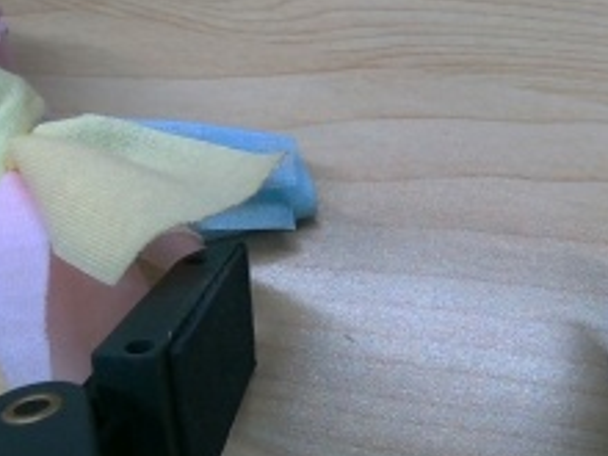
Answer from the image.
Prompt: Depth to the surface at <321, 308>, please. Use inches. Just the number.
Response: 4.3

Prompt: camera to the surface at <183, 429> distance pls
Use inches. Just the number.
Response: 2.6

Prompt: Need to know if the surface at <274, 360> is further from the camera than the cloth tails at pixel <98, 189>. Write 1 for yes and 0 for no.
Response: 1

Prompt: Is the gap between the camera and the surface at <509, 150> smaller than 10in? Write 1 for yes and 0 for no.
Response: 1

